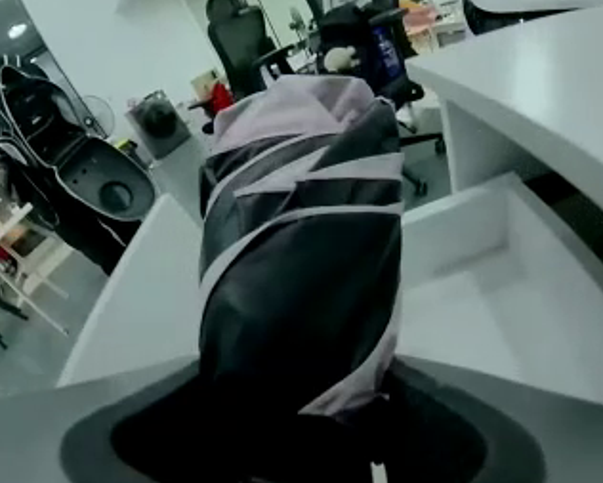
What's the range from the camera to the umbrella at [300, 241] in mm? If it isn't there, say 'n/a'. 80 mm
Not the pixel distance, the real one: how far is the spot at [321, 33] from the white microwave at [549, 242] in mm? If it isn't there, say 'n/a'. n/a
